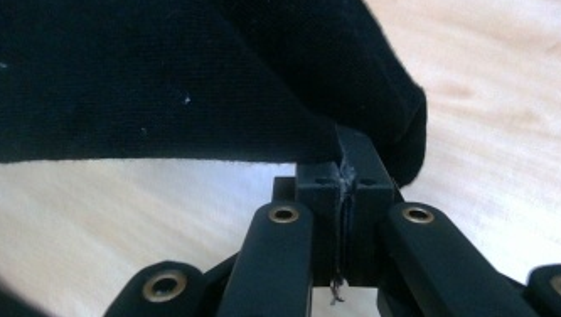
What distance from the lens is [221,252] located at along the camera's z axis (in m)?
0.171

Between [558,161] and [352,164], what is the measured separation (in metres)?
0.158

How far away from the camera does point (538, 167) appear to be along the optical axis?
7.08 inches

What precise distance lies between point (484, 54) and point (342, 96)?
0.545 feet

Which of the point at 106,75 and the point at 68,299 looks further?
the point at 68,299

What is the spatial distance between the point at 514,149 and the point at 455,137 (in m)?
0.030

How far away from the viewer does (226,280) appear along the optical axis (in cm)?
6.7

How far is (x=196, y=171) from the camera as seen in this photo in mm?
192

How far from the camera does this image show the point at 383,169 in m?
0.082

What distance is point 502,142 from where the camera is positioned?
188 millimetres

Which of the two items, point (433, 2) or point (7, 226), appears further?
point (433, 2)

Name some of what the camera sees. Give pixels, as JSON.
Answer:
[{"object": "cloth", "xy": [145, 58]}]

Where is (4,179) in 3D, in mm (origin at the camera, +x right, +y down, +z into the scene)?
(-146, 11, 199)

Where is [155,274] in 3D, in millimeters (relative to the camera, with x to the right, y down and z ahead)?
(-20, 19, 61)

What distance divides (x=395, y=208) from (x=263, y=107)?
41mm

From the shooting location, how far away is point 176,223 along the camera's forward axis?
179 mm

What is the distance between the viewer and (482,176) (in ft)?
0.589

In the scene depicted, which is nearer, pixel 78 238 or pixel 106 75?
pixel 106 75
